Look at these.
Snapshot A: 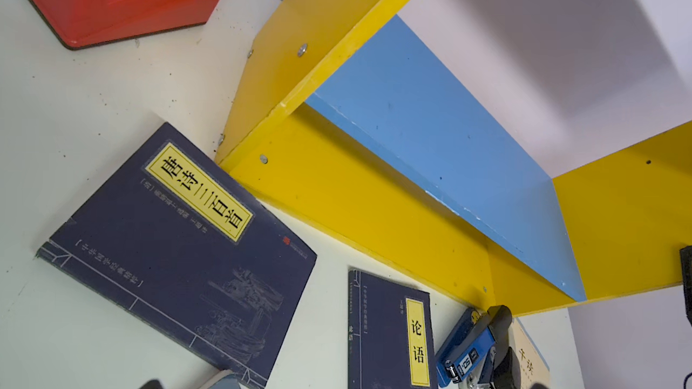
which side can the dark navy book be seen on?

left

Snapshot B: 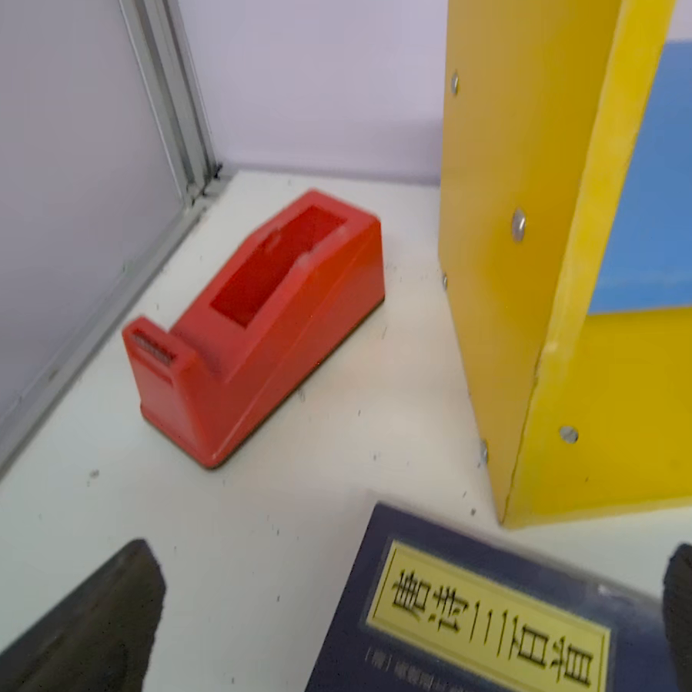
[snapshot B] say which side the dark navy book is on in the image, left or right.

right

